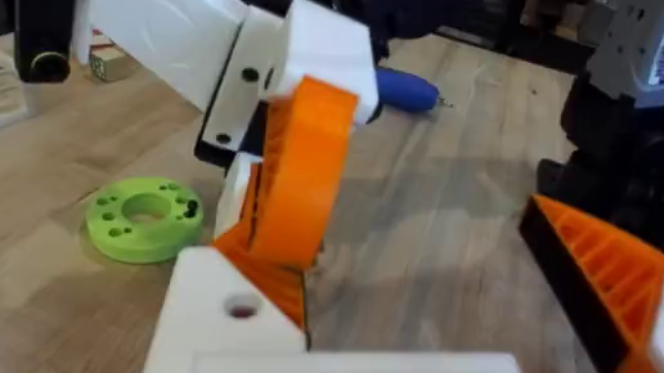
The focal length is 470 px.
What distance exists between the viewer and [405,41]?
0.87 meters

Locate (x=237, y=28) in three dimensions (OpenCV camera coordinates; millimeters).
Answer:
(-44, -73, 216)

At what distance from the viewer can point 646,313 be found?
0.396ft

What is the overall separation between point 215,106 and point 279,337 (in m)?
0.15

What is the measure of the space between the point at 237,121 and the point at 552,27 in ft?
5.61

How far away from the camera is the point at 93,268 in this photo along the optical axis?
334mm

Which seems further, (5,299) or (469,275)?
(469,275)

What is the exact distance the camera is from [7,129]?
44.3cm

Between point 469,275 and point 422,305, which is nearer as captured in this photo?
point 422,305

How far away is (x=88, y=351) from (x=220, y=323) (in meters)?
0.23

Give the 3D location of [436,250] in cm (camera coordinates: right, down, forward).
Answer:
(9.4, 5.7, 42.7)

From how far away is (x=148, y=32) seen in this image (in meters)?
0.23

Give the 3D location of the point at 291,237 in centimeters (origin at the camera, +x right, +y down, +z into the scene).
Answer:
(-1.2, 1.5, 13.6)

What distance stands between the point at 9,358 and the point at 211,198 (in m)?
0.20

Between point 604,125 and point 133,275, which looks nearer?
point 133,275

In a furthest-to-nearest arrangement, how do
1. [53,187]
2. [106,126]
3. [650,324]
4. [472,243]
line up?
[106,126] → [472,243] → [53,187] → [650,324]

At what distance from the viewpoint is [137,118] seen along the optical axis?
0.50 m

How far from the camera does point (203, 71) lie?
23.0cm

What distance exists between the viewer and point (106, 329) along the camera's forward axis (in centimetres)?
29.8

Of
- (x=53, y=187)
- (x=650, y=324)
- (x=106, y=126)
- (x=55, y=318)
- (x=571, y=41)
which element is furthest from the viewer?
(x=571, y=41)

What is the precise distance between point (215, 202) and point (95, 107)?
204 millimetres

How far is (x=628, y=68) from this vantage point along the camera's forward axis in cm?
38.3

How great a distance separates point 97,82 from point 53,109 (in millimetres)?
76
